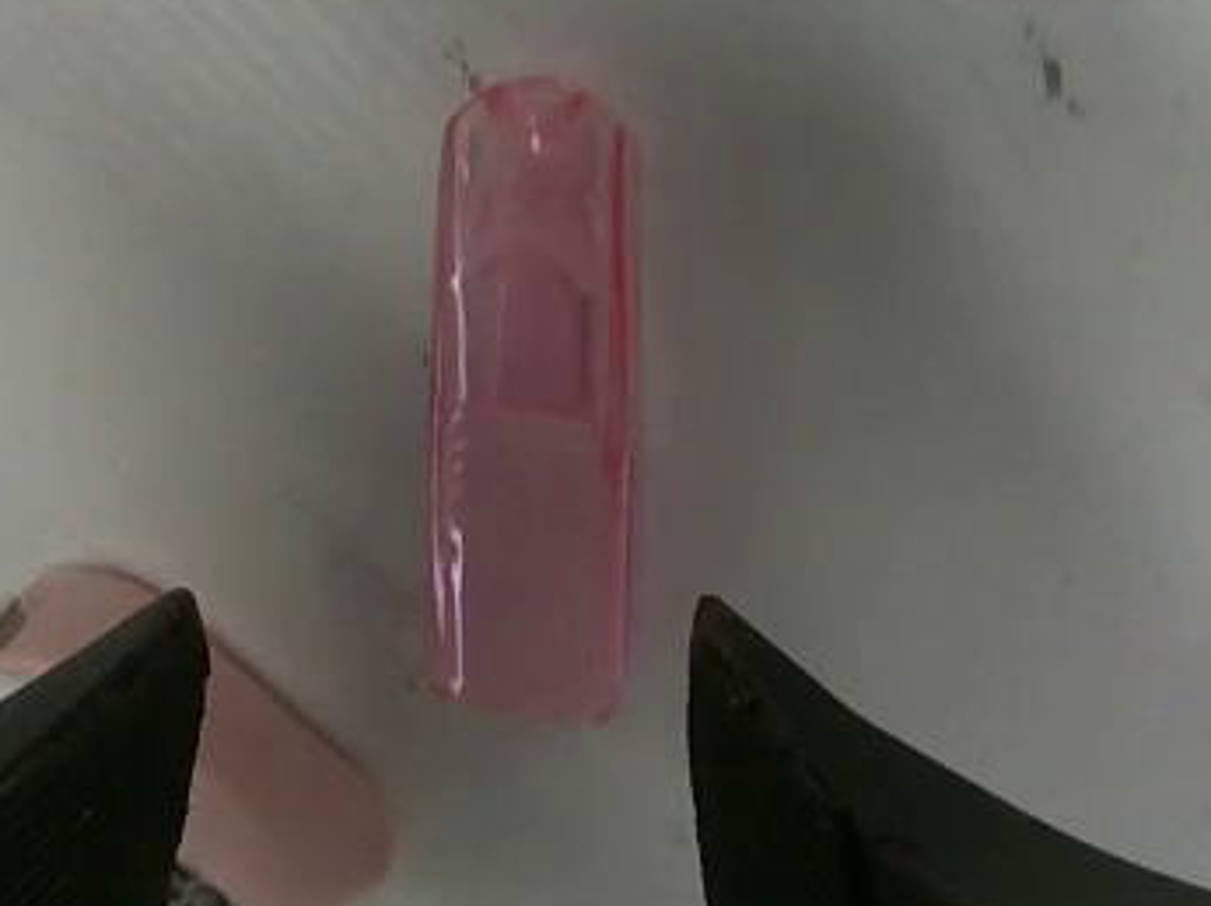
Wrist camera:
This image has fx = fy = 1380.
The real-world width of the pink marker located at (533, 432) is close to two centimetres.
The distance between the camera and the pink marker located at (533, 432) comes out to sixteen centimetres.
